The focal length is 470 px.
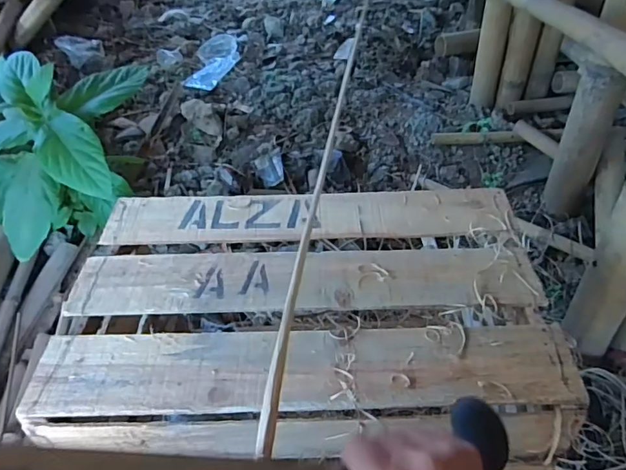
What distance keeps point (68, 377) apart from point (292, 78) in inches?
54.76

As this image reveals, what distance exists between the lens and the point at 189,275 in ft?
2.028

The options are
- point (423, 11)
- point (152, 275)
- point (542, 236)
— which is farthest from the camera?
point (423, 11)

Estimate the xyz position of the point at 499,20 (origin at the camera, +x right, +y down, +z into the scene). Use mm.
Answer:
(550, -634, 1363)

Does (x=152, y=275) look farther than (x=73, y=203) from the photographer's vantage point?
No

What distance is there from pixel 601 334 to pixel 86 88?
1.117m

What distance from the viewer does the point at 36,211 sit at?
93.9cm

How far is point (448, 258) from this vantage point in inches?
24.19

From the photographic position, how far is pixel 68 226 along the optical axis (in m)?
1.183

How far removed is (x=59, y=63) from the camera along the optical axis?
67.75 inches

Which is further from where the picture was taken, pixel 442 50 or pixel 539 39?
pixel 442 50

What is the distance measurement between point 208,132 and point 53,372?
1074mm

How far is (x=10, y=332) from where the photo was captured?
940 millimetres

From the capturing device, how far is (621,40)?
606mm

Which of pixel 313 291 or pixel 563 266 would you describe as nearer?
pixel 313 291

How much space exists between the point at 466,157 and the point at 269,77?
2.546 feet

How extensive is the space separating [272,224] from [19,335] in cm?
61.3

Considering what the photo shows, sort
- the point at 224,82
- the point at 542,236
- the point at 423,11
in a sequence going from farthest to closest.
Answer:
1. the point at 423,11
2. the point at 224,82
3. the point at 542,236

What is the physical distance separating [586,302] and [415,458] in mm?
644

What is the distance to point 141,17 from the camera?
207.4 cm

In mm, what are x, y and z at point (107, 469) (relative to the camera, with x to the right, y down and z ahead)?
(-118, 133, 277)

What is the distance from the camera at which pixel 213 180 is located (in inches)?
53.18

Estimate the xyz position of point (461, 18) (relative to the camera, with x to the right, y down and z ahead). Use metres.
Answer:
(0.635, -0.926, 1.974)
